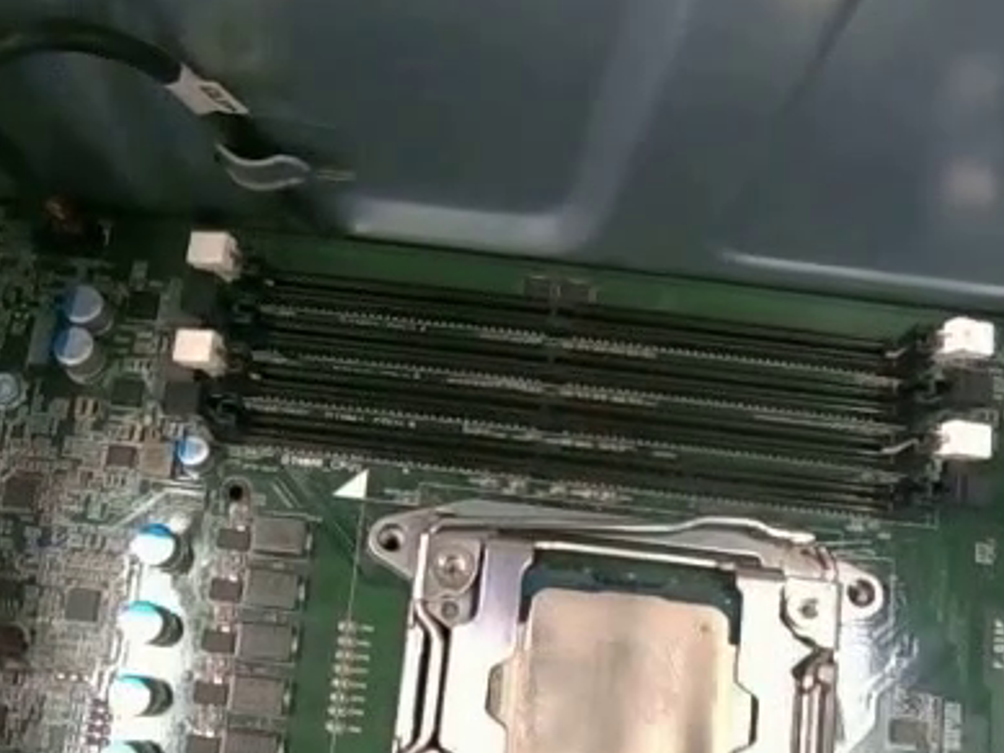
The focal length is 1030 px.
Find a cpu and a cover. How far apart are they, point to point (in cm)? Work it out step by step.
Cpu: pixel (625, 705), depth ≈ 19.1 cm
Cover: pixel (452, 669), depth ≈ 19.4 cm
Offset in the image plane ≈ 3.3 cm
Depth offset = 19.4 - 19.1 = 0.3 cm
Distance = √(offset in the image plane² + depth offset²) = √(3.3² + 0.3²) = 3.3 cm
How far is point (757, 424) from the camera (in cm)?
20.7
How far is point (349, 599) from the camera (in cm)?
20.1
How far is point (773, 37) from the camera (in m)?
0.143
